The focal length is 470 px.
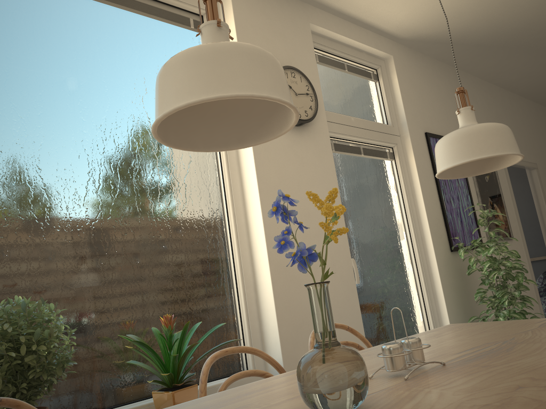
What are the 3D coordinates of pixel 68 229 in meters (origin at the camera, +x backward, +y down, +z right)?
(-2.02, 0.12, -0.87)

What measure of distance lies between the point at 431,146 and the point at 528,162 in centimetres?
212

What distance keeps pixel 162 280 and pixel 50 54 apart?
1.16 meters

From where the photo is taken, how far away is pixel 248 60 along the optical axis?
0.66 metres

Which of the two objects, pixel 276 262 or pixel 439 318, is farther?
pixel 439 318

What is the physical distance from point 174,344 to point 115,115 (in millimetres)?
1122

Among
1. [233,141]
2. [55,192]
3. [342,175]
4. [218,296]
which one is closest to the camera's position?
[233,141]

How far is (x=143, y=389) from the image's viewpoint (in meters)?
2.05

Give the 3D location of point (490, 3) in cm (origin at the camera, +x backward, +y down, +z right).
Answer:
(-362, -151, 167)

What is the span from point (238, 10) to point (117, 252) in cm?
159

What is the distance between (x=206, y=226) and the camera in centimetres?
248

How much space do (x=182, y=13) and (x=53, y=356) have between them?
6.49ft

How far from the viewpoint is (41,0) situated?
219cm

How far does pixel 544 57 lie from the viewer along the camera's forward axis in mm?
4730

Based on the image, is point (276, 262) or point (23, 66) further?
point (276, 262)

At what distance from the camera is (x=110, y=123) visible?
7.43 ft

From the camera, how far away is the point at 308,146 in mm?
2911

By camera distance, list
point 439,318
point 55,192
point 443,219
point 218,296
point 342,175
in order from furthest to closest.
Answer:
point 443,219
point 439,318
point 342,175
point 218,296
point 55,192

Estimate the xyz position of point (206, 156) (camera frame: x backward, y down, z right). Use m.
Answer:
(-2.60, -0.25, -0.36)

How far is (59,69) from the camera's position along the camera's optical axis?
2163 millimetres

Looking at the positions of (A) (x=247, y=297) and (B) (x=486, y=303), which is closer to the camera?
(A) (x=247, y=297)

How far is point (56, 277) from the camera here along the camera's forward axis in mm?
1935

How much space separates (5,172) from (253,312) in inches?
52.8
